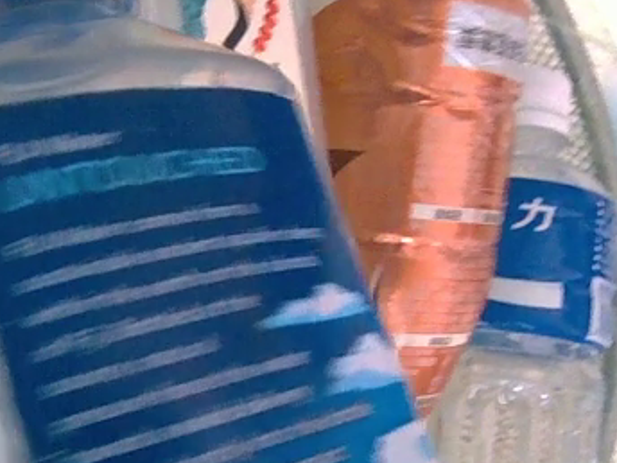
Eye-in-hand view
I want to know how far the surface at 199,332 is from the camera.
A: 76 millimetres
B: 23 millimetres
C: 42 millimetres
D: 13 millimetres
A

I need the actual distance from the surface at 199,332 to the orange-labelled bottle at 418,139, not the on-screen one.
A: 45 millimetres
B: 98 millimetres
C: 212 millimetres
B

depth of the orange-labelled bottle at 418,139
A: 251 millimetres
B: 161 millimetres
B

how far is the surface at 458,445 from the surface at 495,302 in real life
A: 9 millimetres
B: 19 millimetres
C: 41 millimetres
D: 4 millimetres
C

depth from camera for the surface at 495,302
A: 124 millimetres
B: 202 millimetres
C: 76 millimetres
B

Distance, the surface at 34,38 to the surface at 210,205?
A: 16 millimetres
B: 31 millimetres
B

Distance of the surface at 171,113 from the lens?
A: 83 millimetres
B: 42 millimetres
A

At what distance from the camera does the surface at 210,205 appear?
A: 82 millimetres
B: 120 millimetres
A

